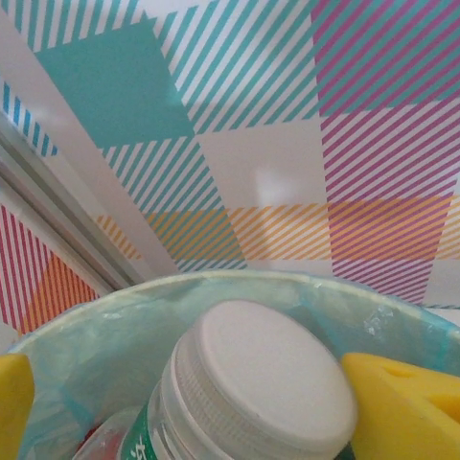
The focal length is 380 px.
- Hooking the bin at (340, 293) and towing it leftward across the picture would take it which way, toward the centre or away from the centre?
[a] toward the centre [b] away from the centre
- a
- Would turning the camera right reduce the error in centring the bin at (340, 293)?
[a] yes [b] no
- a
